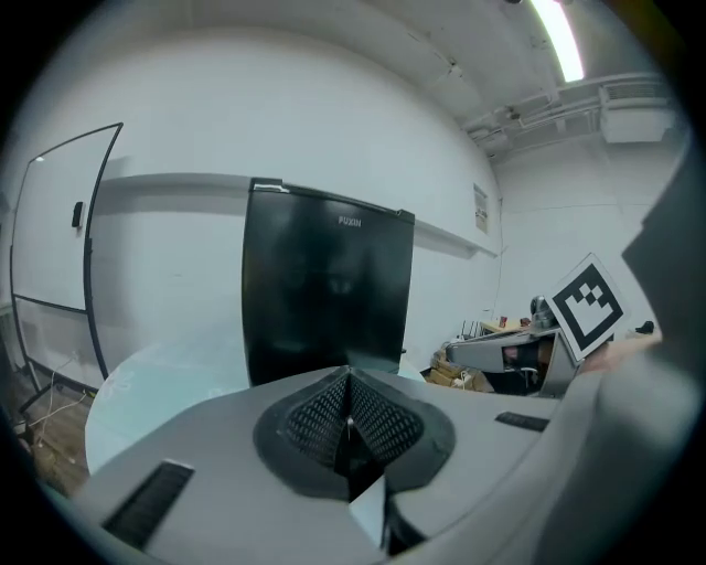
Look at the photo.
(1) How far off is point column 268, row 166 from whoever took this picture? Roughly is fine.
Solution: Around 26 in.
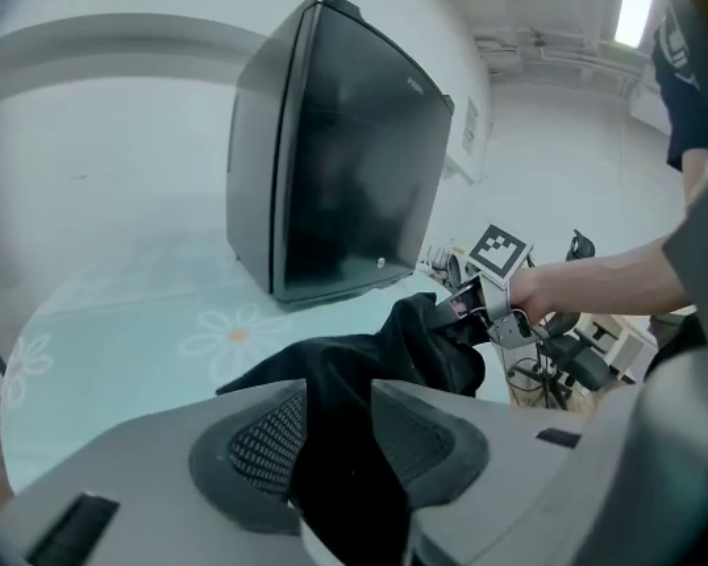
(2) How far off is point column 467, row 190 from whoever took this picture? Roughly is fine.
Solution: Around 89 in.
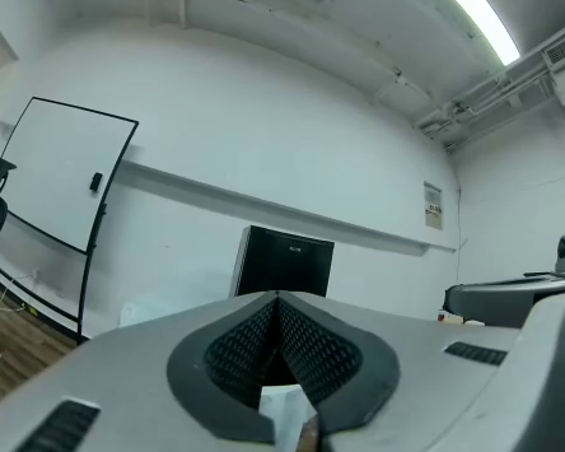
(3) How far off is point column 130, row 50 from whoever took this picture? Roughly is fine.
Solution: Around 40 in.
